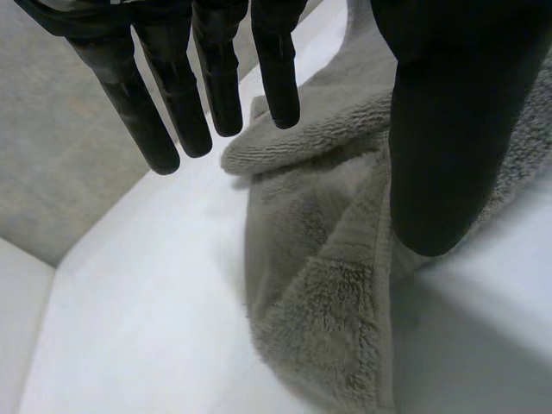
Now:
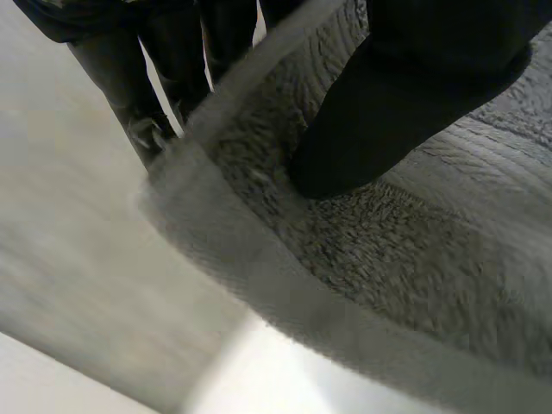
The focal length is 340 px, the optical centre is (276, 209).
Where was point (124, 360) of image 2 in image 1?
[21, 222]
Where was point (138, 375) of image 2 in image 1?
[36, 239]
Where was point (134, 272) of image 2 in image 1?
[33, 137]
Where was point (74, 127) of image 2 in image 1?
out of view
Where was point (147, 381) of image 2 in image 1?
[46, 246]
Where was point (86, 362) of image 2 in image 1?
out of view
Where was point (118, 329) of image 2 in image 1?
[14, 191]
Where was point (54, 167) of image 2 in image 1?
out of view
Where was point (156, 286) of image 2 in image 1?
[56, 156]
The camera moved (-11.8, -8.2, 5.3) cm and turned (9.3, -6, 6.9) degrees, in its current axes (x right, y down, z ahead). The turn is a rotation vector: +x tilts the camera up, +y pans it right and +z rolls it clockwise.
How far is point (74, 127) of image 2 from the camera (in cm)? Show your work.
In image 1: out of view, so can't triangulate
Estimated depth ~ 49.7 cm
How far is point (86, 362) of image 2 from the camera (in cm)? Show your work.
In image 1: out of view, so can't triangulate
Estimated depth ~ 53.9 cm
